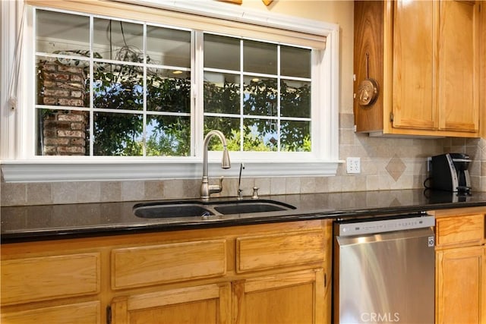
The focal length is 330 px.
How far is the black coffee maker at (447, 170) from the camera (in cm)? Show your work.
Edges: (427, 161), (471, 161)
Real size ≈ 32.1 cm
Size in pixels = 471 - 427 = 44 px
Depth = focal length × real size / size in pixels = 330 × 32.1 / 44 = 240.8 cm
